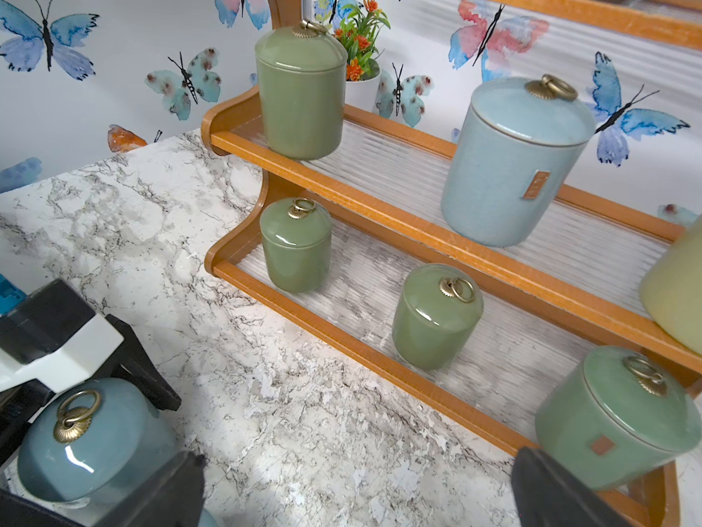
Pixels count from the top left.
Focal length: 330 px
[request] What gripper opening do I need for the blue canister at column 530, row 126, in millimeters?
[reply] 73 mm
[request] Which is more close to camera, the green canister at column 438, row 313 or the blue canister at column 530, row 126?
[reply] The blue canister is closer.
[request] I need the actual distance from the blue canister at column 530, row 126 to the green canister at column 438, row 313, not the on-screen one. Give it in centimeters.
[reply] About 14.5 cm, straight-line.
